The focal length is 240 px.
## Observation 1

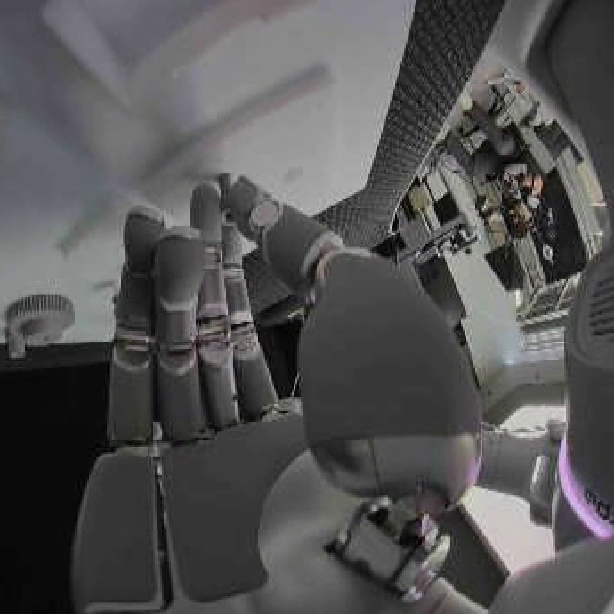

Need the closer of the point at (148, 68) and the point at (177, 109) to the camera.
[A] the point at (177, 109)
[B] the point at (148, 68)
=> B
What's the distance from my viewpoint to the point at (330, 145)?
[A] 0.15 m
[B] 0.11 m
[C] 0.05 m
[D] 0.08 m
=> A
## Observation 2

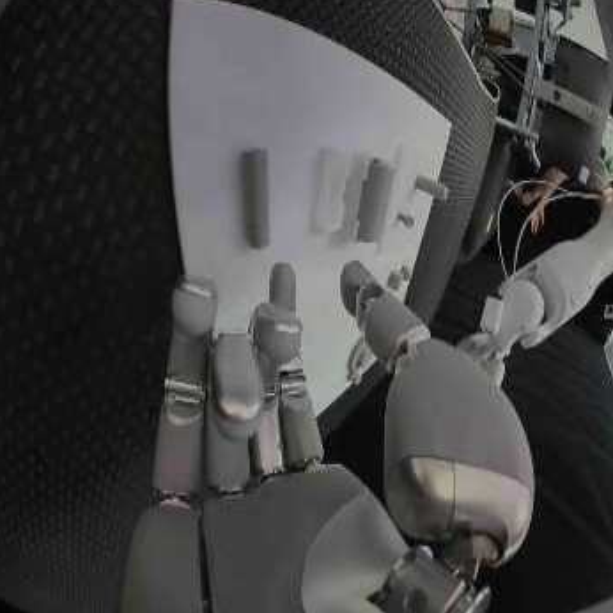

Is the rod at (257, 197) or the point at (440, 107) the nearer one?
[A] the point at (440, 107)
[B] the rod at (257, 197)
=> B
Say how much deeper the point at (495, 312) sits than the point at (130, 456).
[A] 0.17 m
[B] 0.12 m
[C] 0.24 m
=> A
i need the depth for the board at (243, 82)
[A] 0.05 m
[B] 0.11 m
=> B
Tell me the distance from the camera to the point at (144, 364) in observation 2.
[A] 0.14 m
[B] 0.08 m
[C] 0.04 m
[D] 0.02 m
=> A
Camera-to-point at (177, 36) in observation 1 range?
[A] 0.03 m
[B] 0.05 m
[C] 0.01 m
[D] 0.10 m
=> B
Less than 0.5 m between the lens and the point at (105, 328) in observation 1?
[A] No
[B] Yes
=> B
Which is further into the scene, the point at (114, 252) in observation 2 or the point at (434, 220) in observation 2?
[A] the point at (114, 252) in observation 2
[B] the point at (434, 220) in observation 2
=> B
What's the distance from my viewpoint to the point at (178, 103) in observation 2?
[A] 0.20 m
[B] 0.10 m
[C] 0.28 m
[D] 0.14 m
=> B
